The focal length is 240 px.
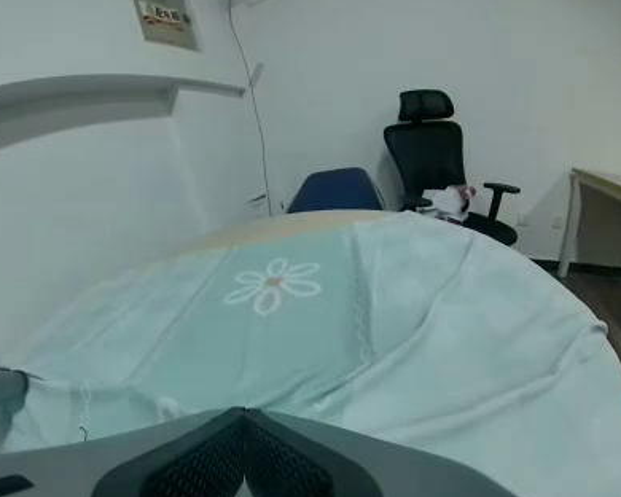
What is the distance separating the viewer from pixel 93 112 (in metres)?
0.68

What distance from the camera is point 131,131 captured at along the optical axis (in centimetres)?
86.5

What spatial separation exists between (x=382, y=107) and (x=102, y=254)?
5.577ft

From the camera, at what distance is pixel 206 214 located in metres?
1.31

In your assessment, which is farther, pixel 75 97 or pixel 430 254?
pixel 75 97

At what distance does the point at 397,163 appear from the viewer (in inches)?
54.67

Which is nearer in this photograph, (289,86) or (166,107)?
(166,107)

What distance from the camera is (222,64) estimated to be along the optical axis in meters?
1.26

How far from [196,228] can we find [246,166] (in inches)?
23.01

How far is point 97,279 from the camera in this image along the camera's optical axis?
0.70 m

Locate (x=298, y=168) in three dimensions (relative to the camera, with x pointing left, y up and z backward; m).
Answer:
(0.074, 0.581, -1.740)

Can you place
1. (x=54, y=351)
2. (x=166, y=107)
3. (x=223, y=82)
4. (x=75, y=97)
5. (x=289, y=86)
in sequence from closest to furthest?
(x=54, y=351), (x=75, y=97), (x=166, y=107), (x=223, y=82), (x=289, y=86)

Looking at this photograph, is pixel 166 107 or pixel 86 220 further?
pixel 166 107

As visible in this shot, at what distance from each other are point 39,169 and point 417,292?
1.12 metres

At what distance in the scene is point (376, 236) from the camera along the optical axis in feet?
1.61

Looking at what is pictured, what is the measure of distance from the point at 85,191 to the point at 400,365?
1090 mm

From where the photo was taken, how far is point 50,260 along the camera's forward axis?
1.736 ft

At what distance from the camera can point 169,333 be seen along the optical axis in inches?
11.30

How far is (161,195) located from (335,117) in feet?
3.85

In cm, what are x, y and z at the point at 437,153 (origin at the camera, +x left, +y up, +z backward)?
(-74.5, 55.4, -136.8)

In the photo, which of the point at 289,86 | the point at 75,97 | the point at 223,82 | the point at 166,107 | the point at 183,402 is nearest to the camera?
the point at 183,402

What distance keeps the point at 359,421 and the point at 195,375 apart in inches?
6.82

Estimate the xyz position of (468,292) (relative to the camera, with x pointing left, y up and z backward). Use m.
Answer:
(-0.205, -0.050, -0.292)
